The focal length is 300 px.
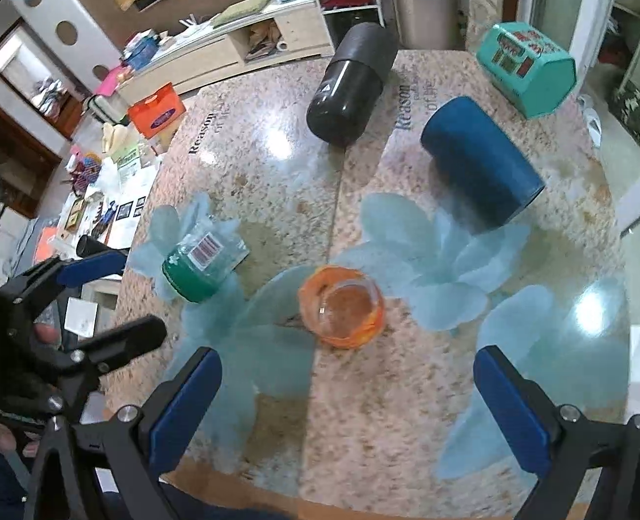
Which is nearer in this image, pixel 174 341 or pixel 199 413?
pixel 199 413

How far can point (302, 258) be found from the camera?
0.305 metres

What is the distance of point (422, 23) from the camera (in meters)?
1.140

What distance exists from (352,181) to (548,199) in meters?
0.215

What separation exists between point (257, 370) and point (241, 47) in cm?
198.2

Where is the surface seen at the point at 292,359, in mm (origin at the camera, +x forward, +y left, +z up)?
(274, 27, -93)

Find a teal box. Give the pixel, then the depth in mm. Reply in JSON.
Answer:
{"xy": [526, 67], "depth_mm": 215}

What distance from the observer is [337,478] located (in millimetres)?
223

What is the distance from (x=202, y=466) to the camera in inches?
10.31

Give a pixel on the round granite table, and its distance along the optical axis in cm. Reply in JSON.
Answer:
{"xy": [396, 420], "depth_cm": 22.8}

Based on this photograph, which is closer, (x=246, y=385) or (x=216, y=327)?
(x=246, y=385)

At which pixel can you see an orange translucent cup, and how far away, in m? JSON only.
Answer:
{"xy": [342, 306], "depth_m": 0.276}

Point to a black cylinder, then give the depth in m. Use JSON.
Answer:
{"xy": [350, 83], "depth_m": 0.284}

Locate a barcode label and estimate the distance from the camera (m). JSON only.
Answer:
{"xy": [202, 264], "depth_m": 0.277}

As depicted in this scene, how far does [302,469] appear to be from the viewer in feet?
0.771

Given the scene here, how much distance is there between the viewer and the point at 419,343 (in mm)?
245

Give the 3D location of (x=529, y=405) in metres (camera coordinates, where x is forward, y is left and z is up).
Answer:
(0.065, -0.060, -0.043)

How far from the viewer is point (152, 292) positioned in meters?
0.357

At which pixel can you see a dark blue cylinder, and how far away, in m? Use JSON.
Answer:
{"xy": [482, 168], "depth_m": 0.223}

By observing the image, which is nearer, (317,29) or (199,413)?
(199,413)

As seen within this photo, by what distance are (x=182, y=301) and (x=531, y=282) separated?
37.6cm

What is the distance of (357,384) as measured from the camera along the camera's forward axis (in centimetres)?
24.9

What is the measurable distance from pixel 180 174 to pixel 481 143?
0.404 meters
